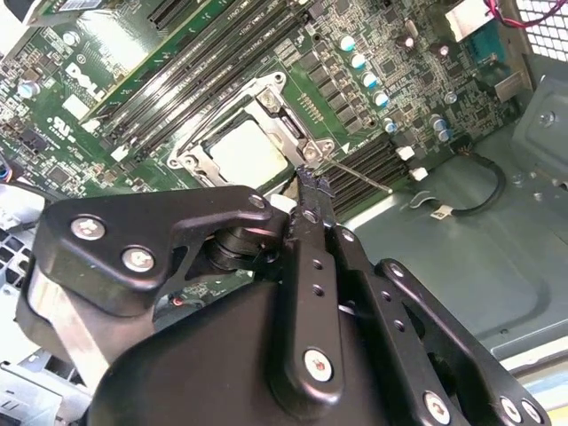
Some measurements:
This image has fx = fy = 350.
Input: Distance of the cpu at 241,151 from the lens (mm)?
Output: 236 millimetres
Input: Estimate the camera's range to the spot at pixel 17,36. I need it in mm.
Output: 195 millimetres
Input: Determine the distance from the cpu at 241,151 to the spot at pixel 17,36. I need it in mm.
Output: 141 millimetres
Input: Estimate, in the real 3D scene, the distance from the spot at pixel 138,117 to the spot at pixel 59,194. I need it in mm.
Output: 95 millimetres
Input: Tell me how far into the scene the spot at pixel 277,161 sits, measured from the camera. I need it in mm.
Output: 241 millimetres
